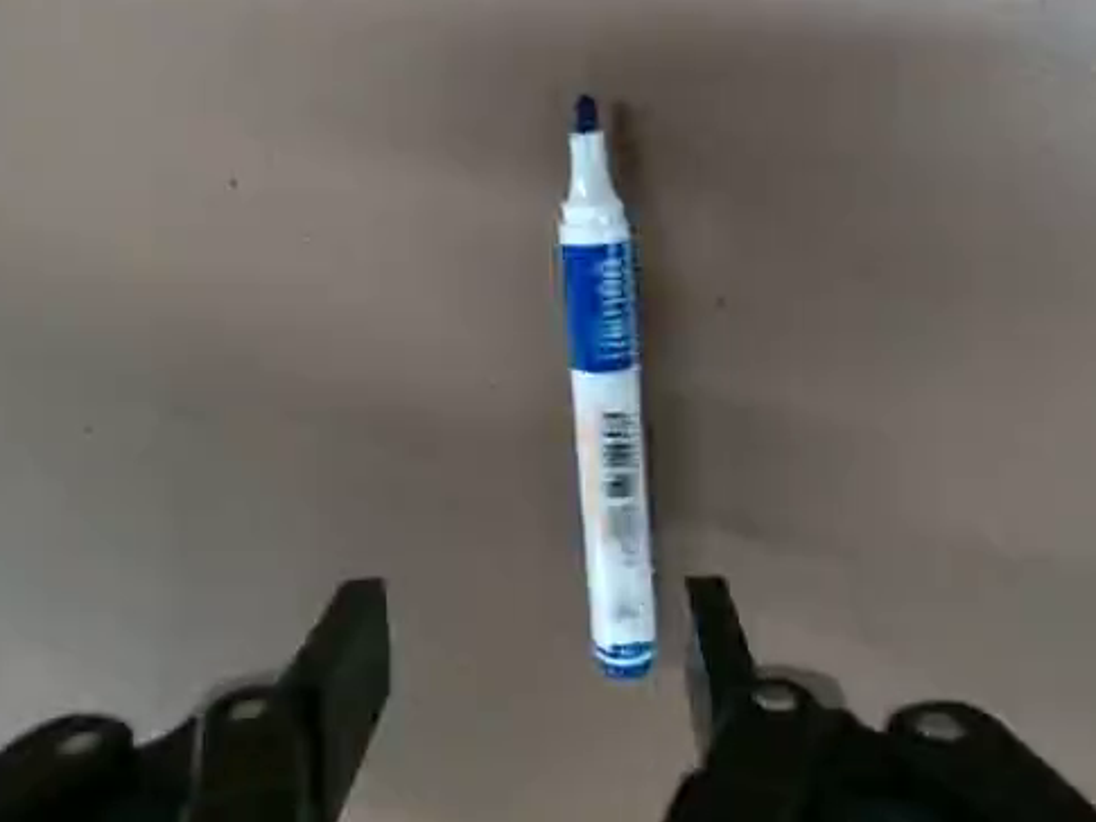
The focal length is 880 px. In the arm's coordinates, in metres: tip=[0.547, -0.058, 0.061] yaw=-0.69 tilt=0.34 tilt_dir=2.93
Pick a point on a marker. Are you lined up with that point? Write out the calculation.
Marker: pixel (602, 391)
Going straight down, the gripper lands at: (611, 492)
Gap right in the picture ≈ -0.002 m
Gap up in the picture ≈ 0.024 m
Picture right, in the arm's axes = (cos(yaw), sin(yaw)) = (cos(-0.69), sin(-0.69)) = (0.771, -0.637)
Picture up, in the arm's axes = (-sin(yaw), cos(yaw)) = (0.637, 0.771)
Move = gap right × picture right + gap up × picture up = -0.002 × (0.771, -0.637) + 0.024 × (0.637, 0.771) = (0.014, 0.020) m
Target = tip + move = (0.547, -0.058) + (0.014, 0.020) = (0.561, -0.038) m
Length of the move = √(0.014² + 0.020²) = 0.024 m
Lined up (within 0.02 m)? 0.024 ≥ 0.02, so no
